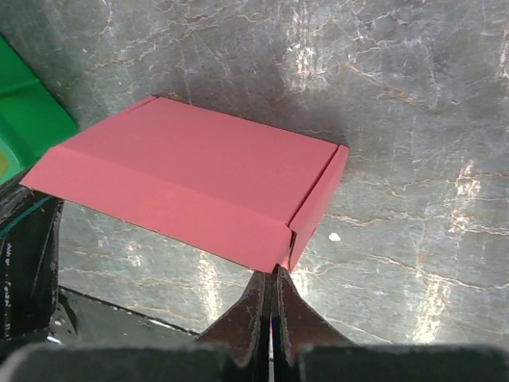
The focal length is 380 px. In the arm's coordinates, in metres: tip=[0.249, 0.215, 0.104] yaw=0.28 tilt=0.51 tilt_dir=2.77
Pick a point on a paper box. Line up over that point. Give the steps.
Paper box: pixel (237, 189)
Spot straight below the gripper: (290, 244)
Offset right in the image ~ -0.025 m
Offset up in the image ~ 0.022 m
Image right, in the arm's axes = (cos(yaw), sin(yaw)) = (cos(0.28), sin(0.28)) = (0.961, 0.276)
Image up, in the arm's axes = (-sin(yaw), cos(yaw)) = (-0.276, 0.961)
Move = offset right * image right + offset up * image up = -0.025 * (0.961, 0.276) + 0.022 * (-0.276, 0.961) = (-0.030, 0.014) m
Target = tip + move = (0.249, 0.215) + (-0.030, 0.014) = (0.219, 0.229) m
Length of the move = sqrt((-0.030)**2 + 0.014**2) = 0.033 m
Lined up to begin with (within 0.02 m)? 0.033 >= 0.02, so no
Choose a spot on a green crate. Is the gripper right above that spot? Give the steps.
Green crate: pixel (12, 108)
Spot straight below the gripper: (290, 244)
Offset right in the image ~ -0.197 m
Offset up in the image ~ 0.033 m
Image right, in the arm's axes = (cos(yaw), sin(yaw)) = (cos(0.28), sin(0.28)) = (0.961, 0.276)
Image up, in the arm's axes = (-sin(yaw), cos(yaw)) = (-0.276, 0.961)
Move = offset right * image right + offset up * image up = -0.197 * (0.961, 0.276) + 0.033 * (-0.276, 0.961) = (-0.198, -0.023) m
Target = tip + move = (0.249, 0.215) + (-0.198, -0.023) = (0.051, 0.192) m
Length of the move = sqrt((-0.198)**2 + (-0.023)**2) = 0.199 m
Lined up (within 0.02 m)? 0.199 >= 0.02, so no
